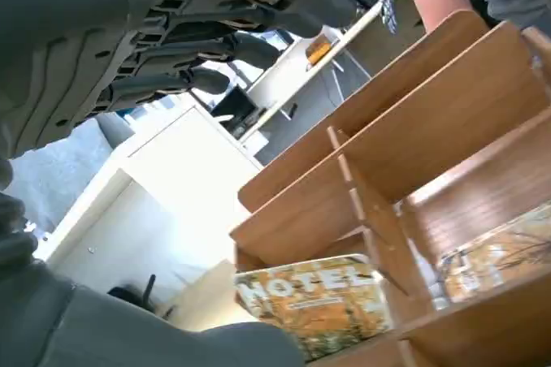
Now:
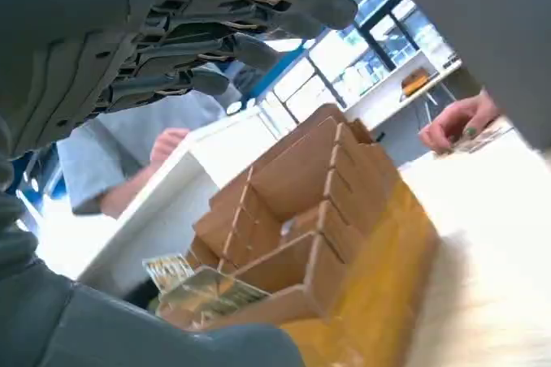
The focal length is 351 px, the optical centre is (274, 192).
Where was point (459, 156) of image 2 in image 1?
hidden
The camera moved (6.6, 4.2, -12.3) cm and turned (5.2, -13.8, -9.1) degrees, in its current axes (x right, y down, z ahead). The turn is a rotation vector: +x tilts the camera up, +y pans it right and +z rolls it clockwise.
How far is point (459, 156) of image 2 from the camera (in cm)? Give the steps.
Same point in image 1: hidden, so can't triangulate
Estimated depth ≈ 46.3 cm
